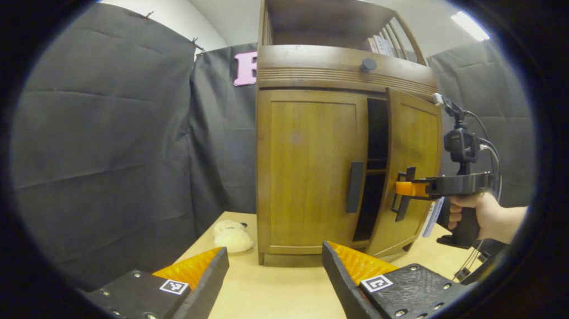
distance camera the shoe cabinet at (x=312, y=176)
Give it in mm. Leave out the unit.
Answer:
453
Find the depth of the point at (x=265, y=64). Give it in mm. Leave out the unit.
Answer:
412
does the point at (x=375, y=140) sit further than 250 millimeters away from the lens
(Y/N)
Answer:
Y
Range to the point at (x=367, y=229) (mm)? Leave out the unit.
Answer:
508
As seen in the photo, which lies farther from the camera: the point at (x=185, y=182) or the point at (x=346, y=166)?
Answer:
point at (x=185, y=182)
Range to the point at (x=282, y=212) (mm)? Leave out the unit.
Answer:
471
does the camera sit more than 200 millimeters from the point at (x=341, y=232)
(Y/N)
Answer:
Y
